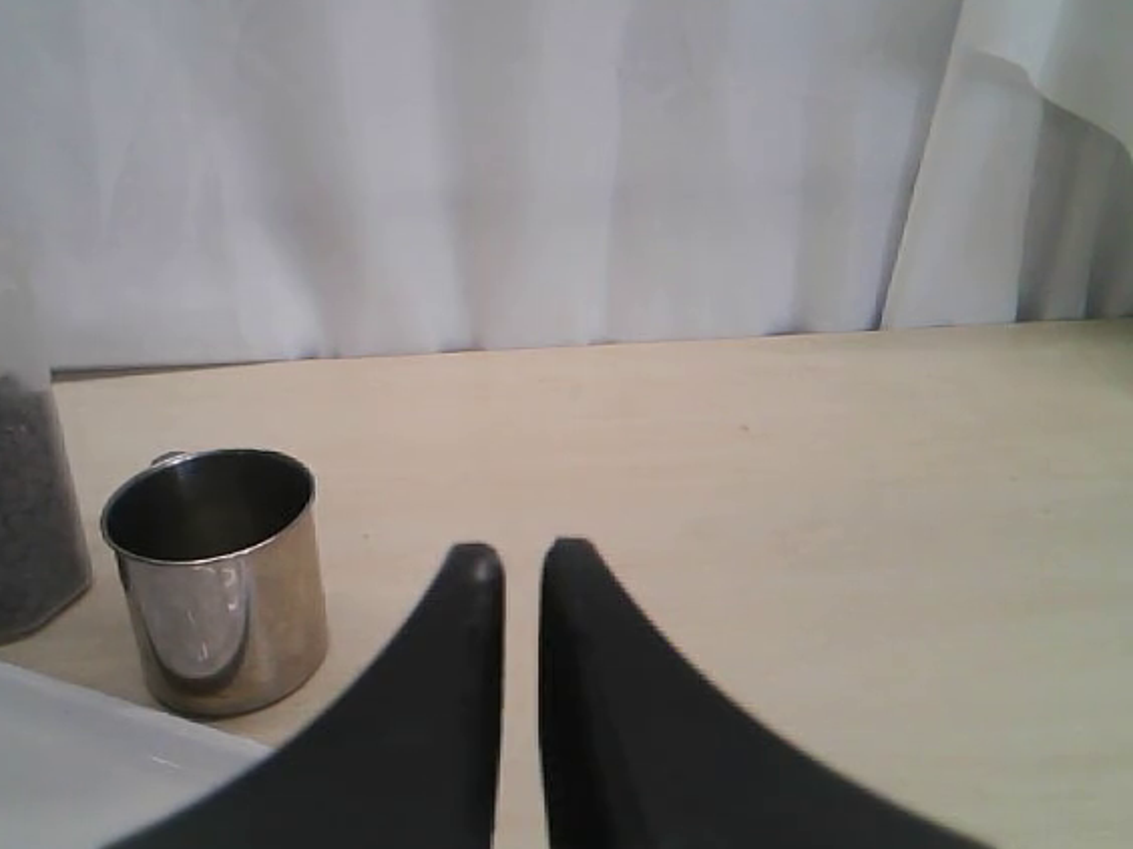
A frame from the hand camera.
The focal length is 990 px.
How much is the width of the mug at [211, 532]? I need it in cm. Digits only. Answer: 7.5
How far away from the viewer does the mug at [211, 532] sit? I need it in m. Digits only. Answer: 0.441
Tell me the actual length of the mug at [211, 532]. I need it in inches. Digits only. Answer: 4.3
